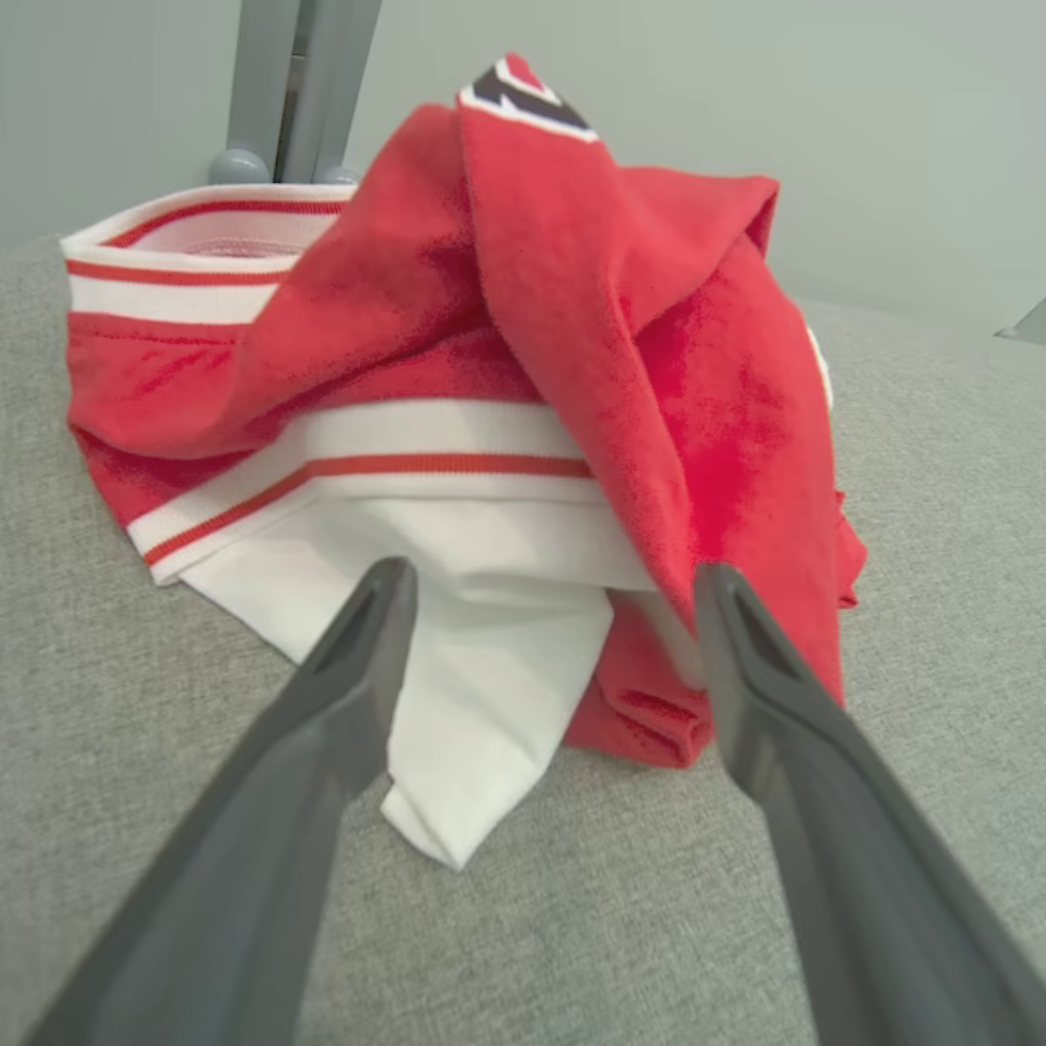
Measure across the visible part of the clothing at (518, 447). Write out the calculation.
Actual size ≈ 13.8 cm
Edges: (187, 582), (807, 331)
Apparent size = √((807 - 187)² + (582 - 331)²) = 669 px
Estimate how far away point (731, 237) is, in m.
0.115
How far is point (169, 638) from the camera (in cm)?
15.3
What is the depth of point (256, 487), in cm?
16.7
